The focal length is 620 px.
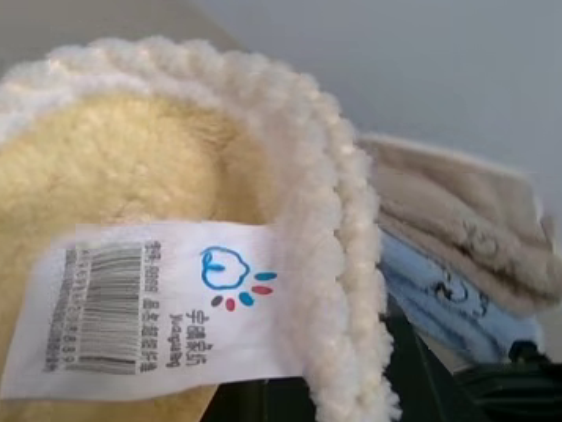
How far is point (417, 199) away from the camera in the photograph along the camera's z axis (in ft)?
1.282

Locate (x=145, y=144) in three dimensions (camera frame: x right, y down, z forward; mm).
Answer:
(-24, -12, 110)

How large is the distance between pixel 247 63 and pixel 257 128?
0.013m

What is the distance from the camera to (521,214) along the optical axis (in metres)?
0.397

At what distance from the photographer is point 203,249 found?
8.9 cm

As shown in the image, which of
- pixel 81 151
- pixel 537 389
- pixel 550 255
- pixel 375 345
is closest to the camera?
pixel 375 345

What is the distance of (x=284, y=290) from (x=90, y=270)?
0.108 ft

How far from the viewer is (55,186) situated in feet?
0.348

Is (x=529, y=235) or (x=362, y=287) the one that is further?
(x=529, y=235)

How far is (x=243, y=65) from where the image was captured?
0.354 feet

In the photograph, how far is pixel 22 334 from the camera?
0.093m

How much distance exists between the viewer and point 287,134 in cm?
9.8

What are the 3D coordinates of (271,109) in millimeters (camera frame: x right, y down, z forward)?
(-2, -16, 102)

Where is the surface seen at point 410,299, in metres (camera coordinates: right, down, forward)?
(0.082, 0.057, 0.398)

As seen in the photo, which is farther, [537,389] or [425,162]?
[425,162]

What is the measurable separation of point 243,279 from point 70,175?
42 mm

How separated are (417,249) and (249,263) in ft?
1.037

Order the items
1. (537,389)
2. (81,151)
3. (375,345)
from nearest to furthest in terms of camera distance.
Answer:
(375,345) < (81,151) < (537,389)

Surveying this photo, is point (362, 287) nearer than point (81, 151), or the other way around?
point (362, 287)

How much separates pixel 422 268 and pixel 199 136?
0.983 feet

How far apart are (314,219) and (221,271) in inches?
0.60

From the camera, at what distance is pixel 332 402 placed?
63mm

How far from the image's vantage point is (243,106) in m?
0.105
